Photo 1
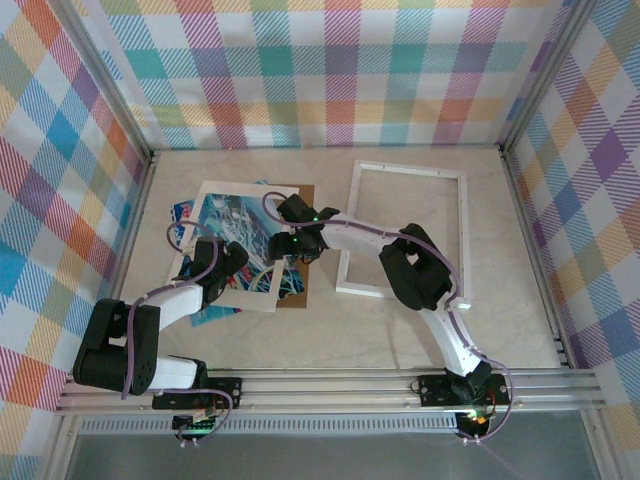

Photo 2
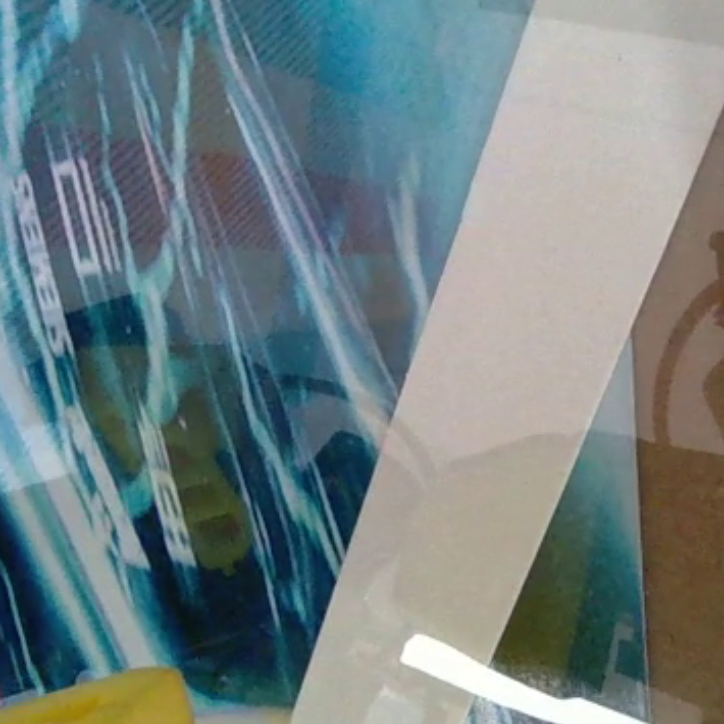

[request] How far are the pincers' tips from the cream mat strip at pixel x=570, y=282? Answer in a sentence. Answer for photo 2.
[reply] From the end effector fingertips to the cream mat strip at pixel x=570, y=282 it is 0.051 m.
